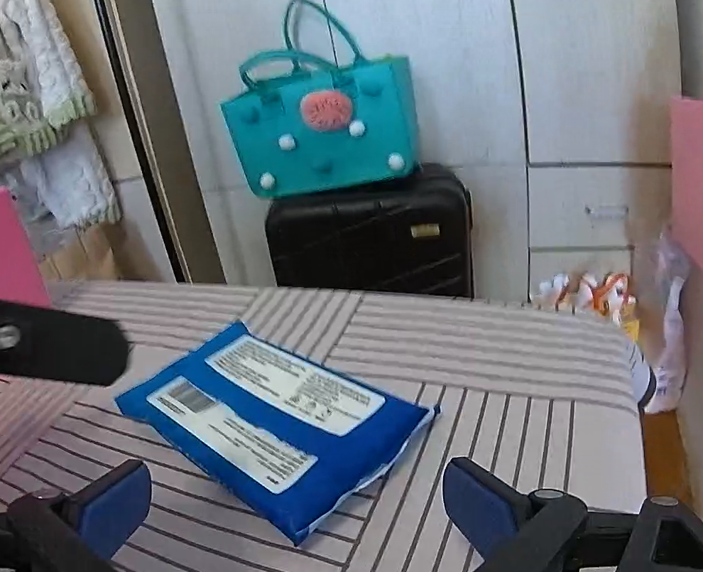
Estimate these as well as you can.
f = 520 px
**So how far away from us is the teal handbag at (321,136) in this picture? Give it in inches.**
34.0in.

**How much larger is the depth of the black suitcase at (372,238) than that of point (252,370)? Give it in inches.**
25.2in.

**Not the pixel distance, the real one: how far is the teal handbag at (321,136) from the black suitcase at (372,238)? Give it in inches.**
7.5in.

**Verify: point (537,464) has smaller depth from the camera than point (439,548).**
Nope.

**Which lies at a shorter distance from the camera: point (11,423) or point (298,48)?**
Point (11,423).

